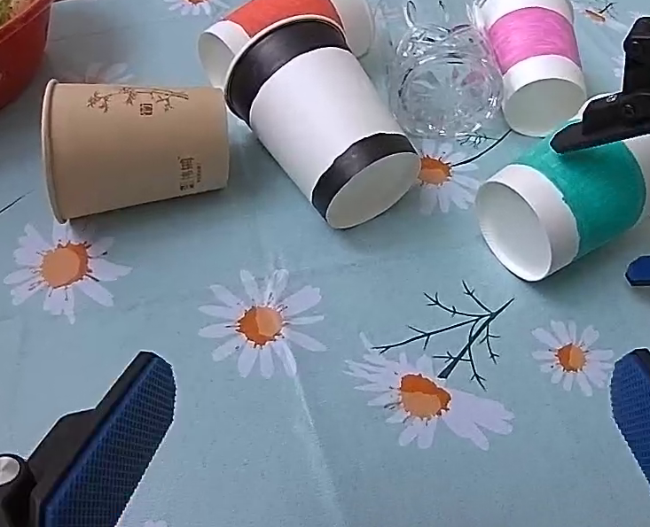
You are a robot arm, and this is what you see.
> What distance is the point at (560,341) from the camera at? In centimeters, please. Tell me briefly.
Depth: 24.2 centimetres.
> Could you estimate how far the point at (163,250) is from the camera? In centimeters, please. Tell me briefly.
Close to 26.0 centimetres.
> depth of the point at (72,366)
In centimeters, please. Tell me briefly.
Roughly 22.2 centimetres from the viewpoint.
